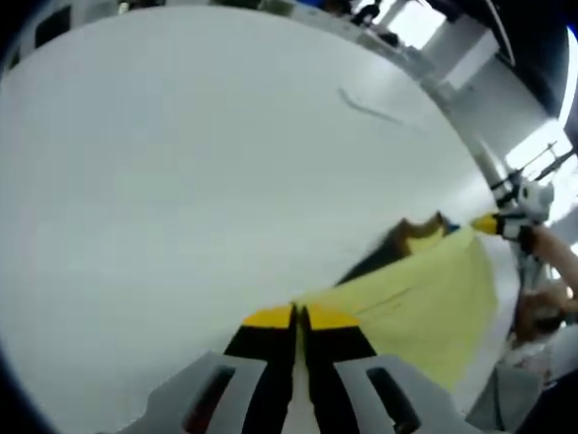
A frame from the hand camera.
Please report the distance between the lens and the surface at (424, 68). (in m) 1.645
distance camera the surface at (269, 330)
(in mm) 90
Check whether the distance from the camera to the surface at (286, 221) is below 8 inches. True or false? True
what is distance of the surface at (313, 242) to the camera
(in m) 0.161
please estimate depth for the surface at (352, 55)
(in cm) 48.5
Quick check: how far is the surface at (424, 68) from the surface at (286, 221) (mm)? 2822
